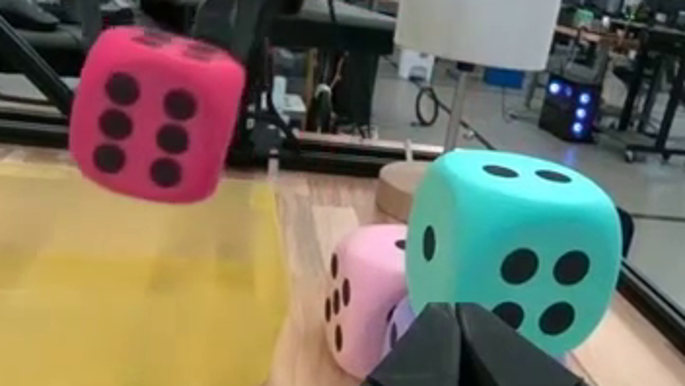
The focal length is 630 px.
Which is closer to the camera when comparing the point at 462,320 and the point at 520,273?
the point at 462,320

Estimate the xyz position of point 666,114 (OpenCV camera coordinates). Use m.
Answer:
(2.407, -0.587, 4.527)

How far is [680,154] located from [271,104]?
4.775 metres

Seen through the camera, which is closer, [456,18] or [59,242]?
[59,242]

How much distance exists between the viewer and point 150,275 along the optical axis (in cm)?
48.2

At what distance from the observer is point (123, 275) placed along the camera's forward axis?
0.475 m

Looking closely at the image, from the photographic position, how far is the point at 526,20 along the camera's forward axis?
0.571 meters

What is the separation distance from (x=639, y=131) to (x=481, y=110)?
1.274 m

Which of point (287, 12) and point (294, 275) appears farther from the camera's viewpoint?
point (294, 275)

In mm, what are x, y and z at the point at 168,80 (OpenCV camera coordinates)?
(-88, -57, 335)

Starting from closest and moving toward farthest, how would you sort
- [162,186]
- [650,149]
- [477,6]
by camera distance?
[162,186], [477,6], [650,149]

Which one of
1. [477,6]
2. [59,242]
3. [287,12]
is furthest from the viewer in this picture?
[477,6]

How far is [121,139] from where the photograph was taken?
1.129ft

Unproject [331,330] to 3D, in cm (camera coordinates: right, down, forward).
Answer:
(-0.6, 8.8, 40.4)

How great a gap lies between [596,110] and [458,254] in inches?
191.58

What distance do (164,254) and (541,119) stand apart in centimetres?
491.0

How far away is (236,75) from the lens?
1.161 ft

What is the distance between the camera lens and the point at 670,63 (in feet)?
15.218

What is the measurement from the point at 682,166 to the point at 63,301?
16.057ft

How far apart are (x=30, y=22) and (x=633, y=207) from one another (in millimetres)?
3284

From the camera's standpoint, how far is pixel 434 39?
0.584 m

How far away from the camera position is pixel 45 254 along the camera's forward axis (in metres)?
0.482

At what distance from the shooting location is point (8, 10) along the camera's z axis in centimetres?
97.2
